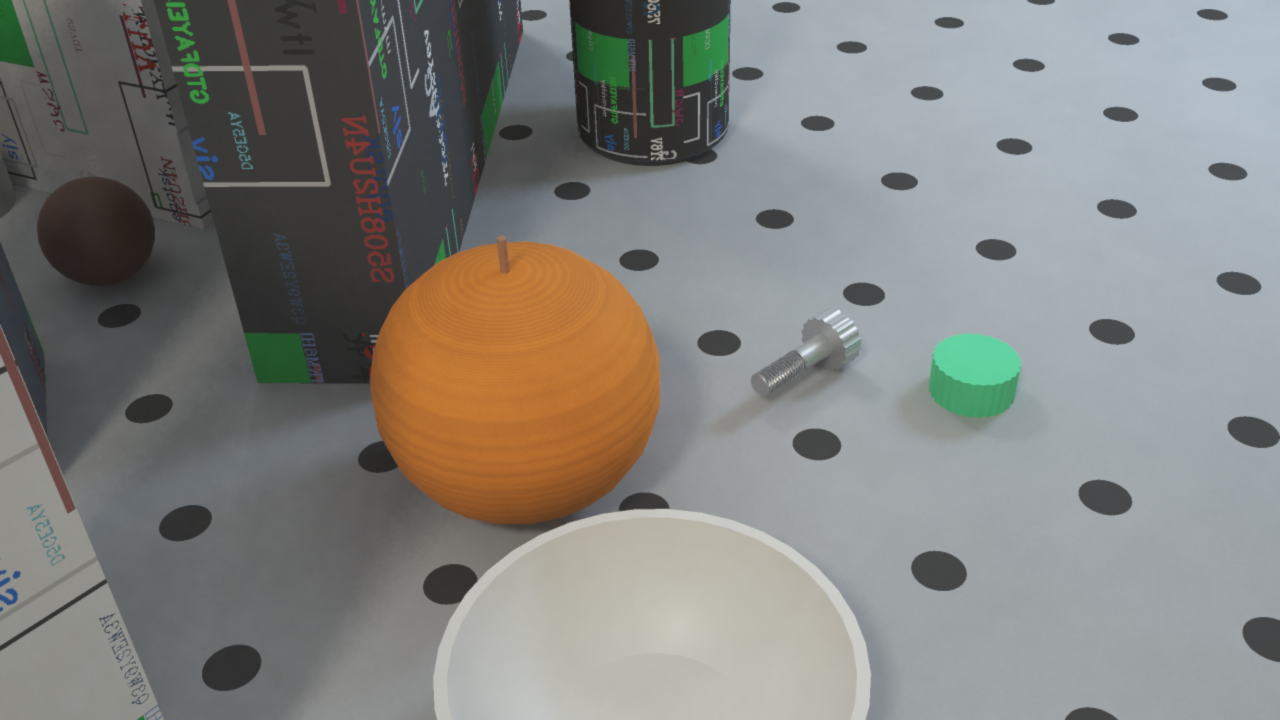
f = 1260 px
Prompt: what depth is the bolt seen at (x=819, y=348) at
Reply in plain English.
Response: Estimated at 405 millimetres.

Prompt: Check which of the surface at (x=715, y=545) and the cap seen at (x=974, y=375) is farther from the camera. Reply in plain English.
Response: The cap seen at (x=974, y=375) is further.

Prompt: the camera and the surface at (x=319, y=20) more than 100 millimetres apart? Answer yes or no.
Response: yes

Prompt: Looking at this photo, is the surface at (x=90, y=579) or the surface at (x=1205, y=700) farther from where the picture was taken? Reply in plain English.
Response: The surface at (x=1205, y=700) is the more distant one.

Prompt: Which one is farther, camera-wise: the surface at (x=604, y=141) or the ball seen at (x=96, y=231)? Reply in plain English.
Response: The surface at (x=604, y=141).

